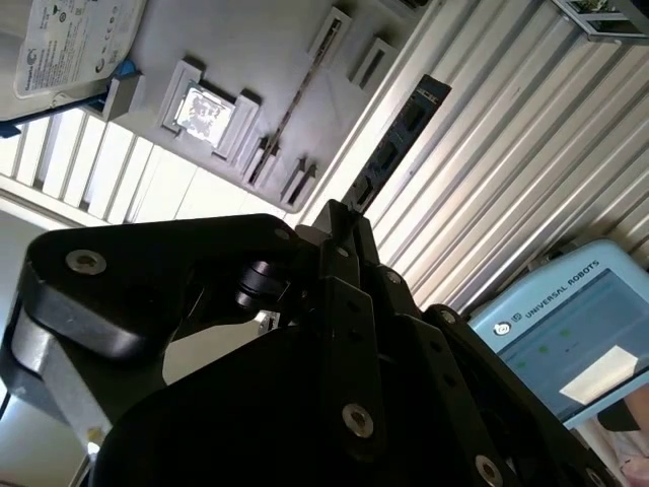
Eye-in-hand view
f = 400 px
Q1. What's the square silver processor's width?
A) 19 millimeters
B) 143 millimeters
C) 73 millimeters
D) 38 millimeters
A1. D) 38 millimeters

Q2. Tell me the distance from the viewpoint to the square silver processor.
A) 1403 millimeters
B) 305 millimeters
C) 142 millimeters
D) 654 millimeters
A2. B) 305 millimeters

